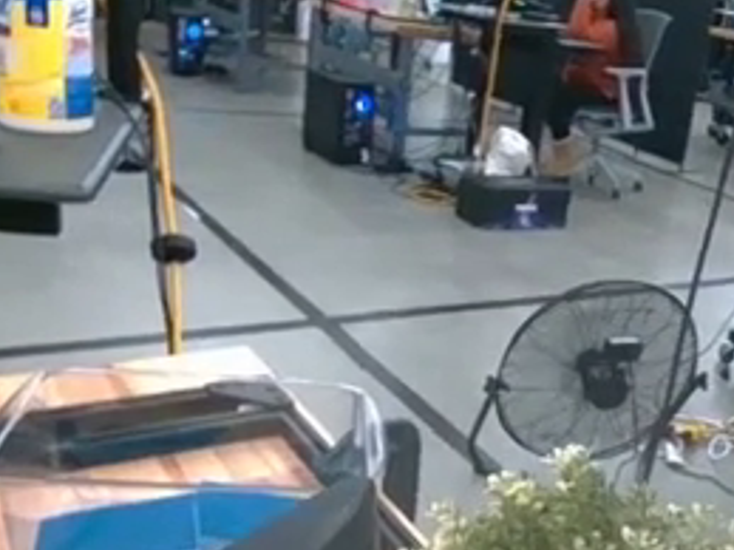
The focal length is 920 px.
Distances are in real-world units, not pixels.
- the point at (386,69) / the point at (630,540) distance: 17 feet
